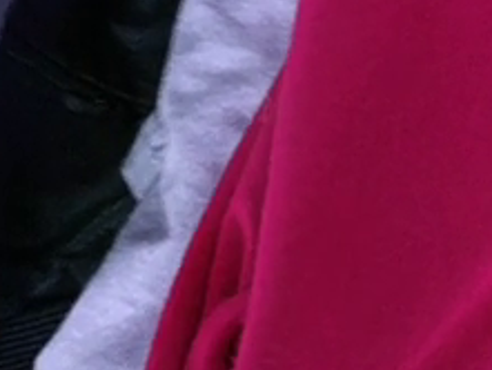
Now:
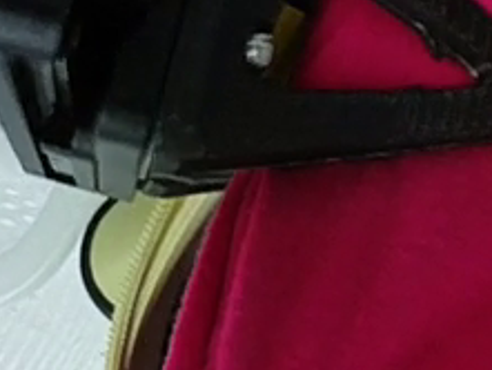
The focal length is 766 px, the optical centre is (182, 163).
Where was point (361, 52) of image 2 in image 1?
moved
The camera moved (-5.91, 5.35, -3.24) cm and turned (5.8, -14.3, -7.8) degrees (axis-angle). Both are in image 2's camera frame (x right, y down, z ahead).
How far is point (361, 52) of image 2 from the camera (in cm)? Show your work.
Match in image 1: it moved, so can't triangulate
Depth by eye ≈ 14.4 cm
